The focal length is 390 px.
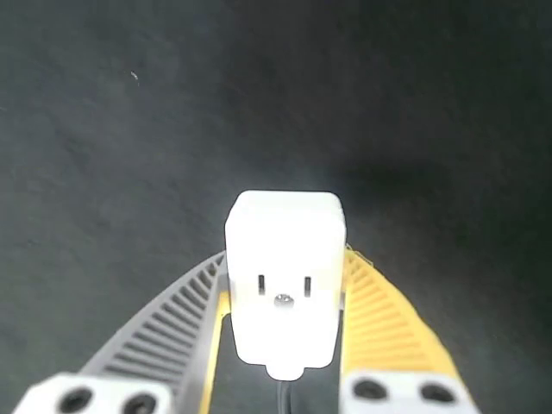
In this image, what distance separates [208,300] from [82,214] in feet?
0.330

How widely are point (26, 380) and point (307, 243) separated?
0.635ft

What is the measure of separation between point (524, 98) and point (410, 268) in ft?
0.229

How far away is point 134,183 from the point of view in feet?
0.548

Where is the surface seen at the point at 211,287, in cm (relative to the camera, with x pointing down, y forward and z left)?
(2.4, 10.9, 1.5)

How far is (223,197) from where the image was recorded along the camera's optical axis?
16.0 cm

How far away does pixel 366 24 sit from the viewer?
134mm

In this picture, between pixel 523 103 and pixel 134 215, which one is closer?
pixel 523 103

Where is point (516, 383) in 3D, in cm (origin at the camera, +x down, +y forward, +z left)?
(7.0, 15.2, -9.7)

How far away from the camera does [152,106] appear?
157 millimetres

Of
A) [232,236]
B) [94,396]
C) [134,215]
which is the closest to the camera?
[94,396]

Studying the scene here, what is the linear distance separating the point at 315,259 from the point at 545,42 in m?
0.102

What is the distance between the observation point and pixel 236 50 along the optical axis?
0.478 ft

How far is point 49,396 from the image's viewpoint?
0.071m

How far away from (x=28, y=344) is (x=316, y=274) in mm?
174

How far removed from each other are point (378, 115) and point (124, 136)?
10.1cm

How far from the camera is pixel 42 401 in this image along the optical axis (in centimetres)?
6.9

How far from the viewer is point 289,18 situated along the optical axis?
0.139 metres

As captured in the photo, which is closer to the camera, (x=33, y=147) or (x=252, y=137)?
(x=252, y=137)

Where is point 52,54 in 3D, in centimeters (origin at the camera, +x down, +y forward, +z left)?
(-6.1, 16.2, 8.8)

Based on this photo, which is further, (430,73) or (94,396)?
(430,73)

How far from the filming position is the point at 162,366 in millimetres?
83

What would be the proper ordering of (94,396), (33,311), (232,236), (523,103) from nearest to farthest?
(94,396)
(232,236)
(523,103)
(33,311)
